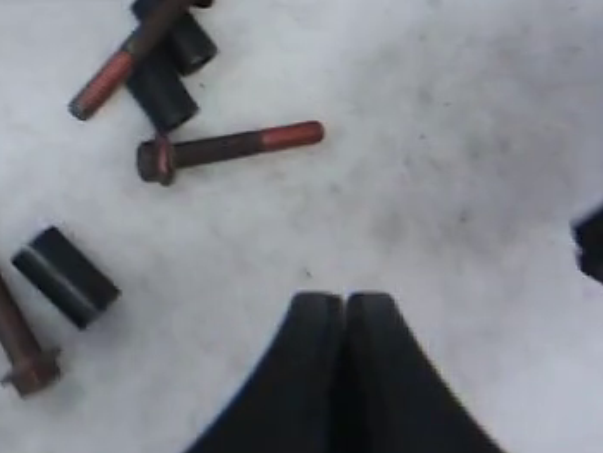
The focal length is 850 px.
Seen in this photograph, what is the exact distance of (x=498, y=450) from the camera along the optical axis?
0.266 feet

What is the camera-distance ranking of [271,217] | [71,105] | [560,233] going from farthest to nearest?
[560,233]
[271,217]
[71,105]

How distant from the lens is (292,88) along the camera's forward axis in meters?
0.34

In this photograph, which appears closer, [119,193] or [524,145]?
[119,193]

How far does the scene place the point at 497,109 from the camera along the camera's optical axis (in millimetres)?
373

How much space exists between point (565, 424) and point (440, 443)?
0.29 meters

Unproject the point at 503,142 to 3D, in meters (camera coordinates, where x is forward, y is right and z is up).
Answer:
(0.371, 0.089, 0.037)

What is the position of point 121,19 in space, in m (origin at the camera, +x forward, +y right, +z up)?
(0.324, -0.069, 0.079)

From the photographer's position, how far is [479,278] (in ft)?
1.16

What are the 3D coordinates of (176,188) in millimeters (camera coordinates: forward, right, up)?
(319, -46, 14)

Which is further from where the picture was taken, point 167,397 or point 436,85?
point 436,85

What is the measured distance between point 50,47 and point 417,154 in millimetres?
152

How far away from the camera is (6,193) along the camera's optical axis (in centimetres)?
29.9

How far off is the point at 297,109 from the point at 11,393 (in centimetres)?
14.5

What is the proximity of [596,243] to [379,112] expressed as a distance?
0.16m

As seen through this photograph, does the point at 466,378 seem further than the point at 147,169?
Yes

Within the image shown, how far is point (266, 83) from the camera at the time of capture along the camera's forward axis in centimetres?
33.9

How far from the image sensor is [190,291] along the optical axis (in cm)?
31.3

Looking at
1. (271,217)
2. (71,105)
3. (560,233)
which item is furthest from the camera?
(560,233)

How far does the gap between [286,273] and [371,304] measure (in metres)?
0.21

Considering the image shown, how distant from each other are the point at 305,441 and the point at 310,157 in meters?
0.26

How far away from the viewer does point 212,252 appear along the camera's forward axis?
31.9 cm

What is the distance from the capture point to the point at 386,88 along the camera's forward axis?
35.7cm
